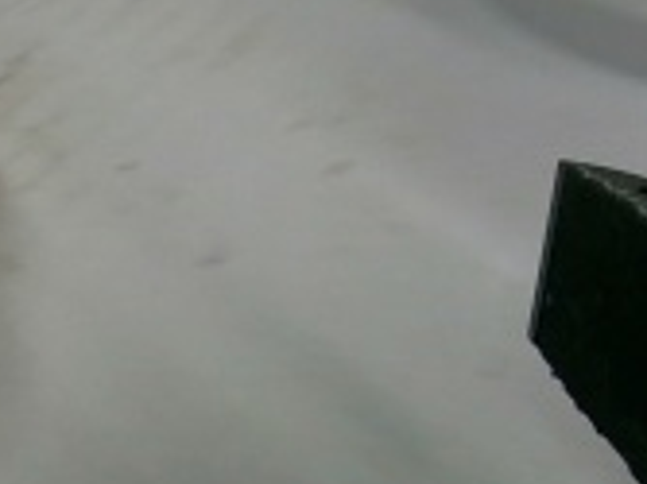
The camera sees point 149,369 at a depth of 15.0 centimetres.
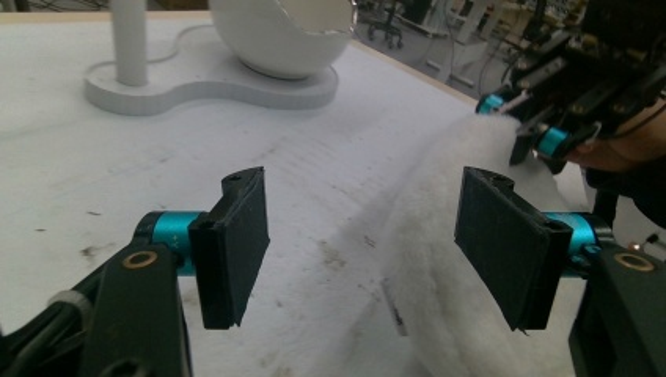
The camera sees point 52,198 at a depth of 16.7 centimetres.
